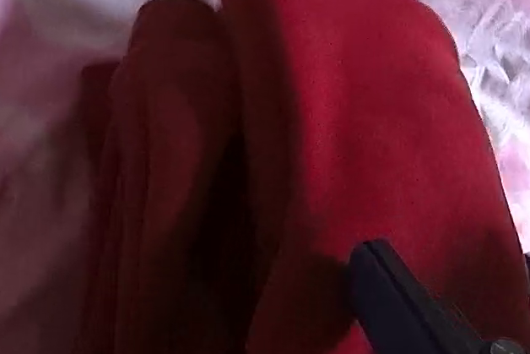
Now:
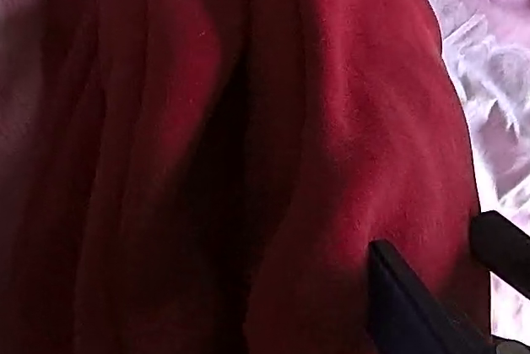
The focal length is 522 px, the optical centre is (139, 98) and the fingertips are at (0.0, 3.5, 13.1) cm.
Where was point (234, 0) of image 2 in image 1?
[223, 77]
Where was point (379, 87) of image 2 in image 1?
[366, 126]
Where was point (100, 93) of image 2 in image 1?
[122, 183]
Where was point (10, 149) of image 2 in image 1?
[72, 238]
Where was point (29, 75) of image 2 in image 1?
[79, 174]
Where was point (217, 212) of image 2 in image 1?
[223, 265]
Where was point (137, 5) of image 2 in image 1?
[138, 106]
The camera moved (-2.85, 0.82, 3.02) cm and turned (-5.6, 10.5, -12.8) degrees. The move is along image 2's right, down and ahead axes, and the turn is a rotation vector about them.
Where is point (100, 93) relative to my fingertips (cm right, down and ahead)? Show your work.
In image 1: (122, 183)
Lens distortion: small
Without the rotation = (122, 183) rotated by (5.6, -10.5, 12.8) degrees = (13, 116)
Shift in x = 13 − 100 = -87 px
Pixels from centre = 13 − 139 = -126 px
Depth = (focal length × move right − pixels from centre × move ahead) / shift = (522 × (-2.85) − (-126) × 3.02) / (-87) = (-1487.7 − (-380.52)) / (-87) = -1107.18 / (-87) = 12.7 cm
Right of the camera = (x − centre x) × depth / focal length = (100 − 139) × 12.7 / 522 = -0.9 cm
Down from the camera = (y − centre y) × depth / focal length = (93 − 98) × 12.7 / 522 = -0.1 cm
Offset = (right, down, depth) − fingertips = (-0.9, -0.1, 12.7) − (0.0, 3.5, 13.1) = (-0.9, -3.6, -0.4) cm
Between the fingers? no
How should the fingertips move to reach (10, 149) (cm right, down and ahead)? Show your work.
In image 1: (72, 238)
Lens distortion: small
Without the rotation = (72, 238) rotated by (5.6, -10.5, 12.8) degrees = (-51, 160)
Shift in x = -51 − 10 = -61 px
Pixels from centre = -51 − 139 = -190 px
Depth = (focal length × move right − pixels from centre × move ahead) / shift = (522 × (-2.85) − (-190) × 3.02) / (-61) = (-1487.7 − (-573.8)) / (-61) = -913.9 / (-61) = 15.0 cm
Right of the camera = (x − centre x) × depth / focal length = (10 − 139) × 15.0 / 522 = -3.7 cm
Down from the camera = (y − centre y) × depth / focal length = (149 − 98) × 15.0 / 522 = 1.5 cm
Offset = (right, down, depth) − fingertips = (-3.7, 1.5, 15.0) − (0.0, 3.5, 13.1) = (-3.7, -2.0, 1.9) cm
Between the fingers? no
